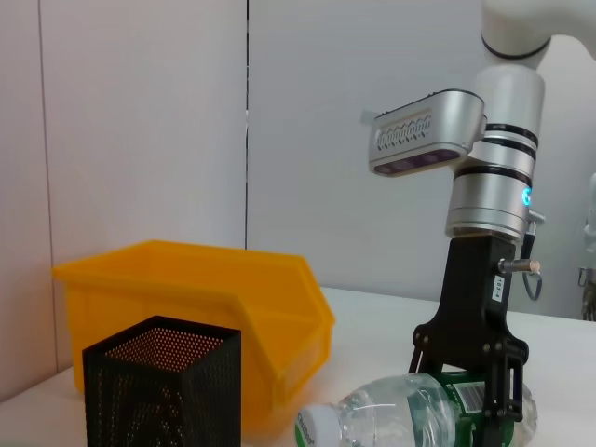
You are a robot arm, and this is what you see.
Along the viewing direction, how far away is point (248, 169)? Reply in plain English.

From the lens, point (248, 169) is about 36.0 inches away.

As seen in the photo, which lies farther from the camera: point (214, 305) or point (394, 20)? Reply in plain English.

Of point (214, 305) and point (394, 20), the camera is farther from point (394, 20).

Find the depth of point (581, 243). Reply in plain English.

Point (581, 243) has a depth from the camera of 93.2 inches.

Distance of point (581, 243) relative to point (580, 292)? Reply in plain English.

The Euclidean distance from point (580, 292) to point (581, 243) measures 8.3 inches.

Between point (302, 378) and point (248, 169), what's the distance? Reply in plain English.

The distance from point (302, 378) to point (248, 169) is 19.4 inches.

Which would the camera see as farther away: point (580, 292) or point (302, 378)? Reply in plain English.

Of the two, point (580, 292) and point (302, 378), the farther is point (580, 292).

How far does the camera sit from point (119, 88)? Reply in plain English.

In this image, the depth of point (119, 88) is roughly 24.3 inches.

